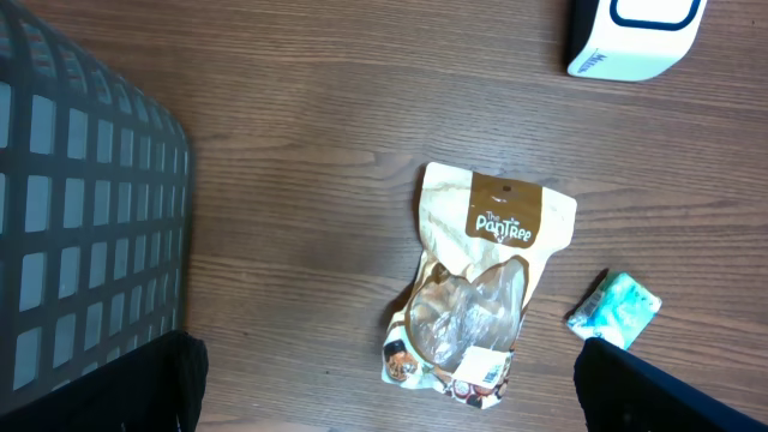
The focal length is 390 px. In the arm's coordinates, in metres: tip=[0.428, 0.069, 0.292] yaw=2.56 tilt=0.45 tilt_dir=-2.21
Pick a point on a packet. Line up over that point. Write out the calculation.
Packet: pixel (495, 221)
Spot straight below the gripper: (375, 247)
Gap right in the picture: about 0.107 m
Gap up in the picture: about 0.028 m
Picture right, in the arm's axes = (cos(yaw), sin(yaw)) = (cos(2.56), sin(2.56)) = (-0.836, 0.549)
Picture up, in the arm's axes = (-sin(yaw), cos(yaw)) = (-0.549, -0.836)
Move = gap right * picture right + gap up * picture up = 0.107 * (-0.836, 0.549) + 0.028 * (-0.549, -0.836) = (-0.105, 0.035) m
Target = tip + move = (0.428, 0.069) + (-0.105, 0.035) = (0.323, 0.104) m
Distance to move = sqrt((-0.105)^2 + 0.035^2) = 0.111 m
Already lined up (within 0.02 m)? 0.111 >= 0.02, so no
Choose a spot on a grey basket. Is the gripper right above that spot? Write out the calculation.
Grey basket: pixel (97, 156)
Spot straight below the gripper: (375, 247)
Gap right in the picture: about -0.164 m
Gap up in the picture: about 0.065 m
Picture right, in the arm's axes = (cos(yaw), sin(yaw)) = (cos(2.56), sin(2.56)) = (-0.836, 0.549)
Picture up, in the arm's axes = (-sin(yaw), cos(yaw)) = (-0.549, -0.836)
Move = gap right * picture right + gap up * picture up = -0.164 * (-0.836, 0.549) + 0.065 * (-0.549, -0.836) = (0.101, -0.144) m
Target = tip + move = (0.428, 0.069) + (0.101, -0.144) = (0.529, -0.075) m
Distance to move = sqrt(0.101^2 + (-0.144)^2) = 0.176 m
Lined up (within 0.02 m)? 0.176 >= 0.02, so no
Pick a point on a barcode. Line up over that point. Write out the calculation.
Barcode: pixel (489, 379)
Spot straight below the gripper: (375, 247)
Gap right in the picture: about 0.110 m
Gap up in the picture: about -0.124 m
Picture right, in the arm's axes = (cos(yaw), sin(yaw)) = (cos(2.56), sin(2.56)) = (-0.836, 0.549)
Picture up, in the arm's axes = (-sin(yaw), cos(yaw)) = (-0.549, -0.836)
Move = gap right * picture right + gap up * picture up = 0.110 * (-0.836, 0.549) + (-0.124) * (-0.549, -0.836) = (-0.024, 0.164) m
Target = tip + move = (0.428, 0.069) + (-0.024, 0.164) = (0.404, 0.233) m
Distance to move = sqrt((-0.024)^2 + 0.164^2) = 0.166 m
Already lined up (within 0.02 m)? 0.166 >= 0.02, so no
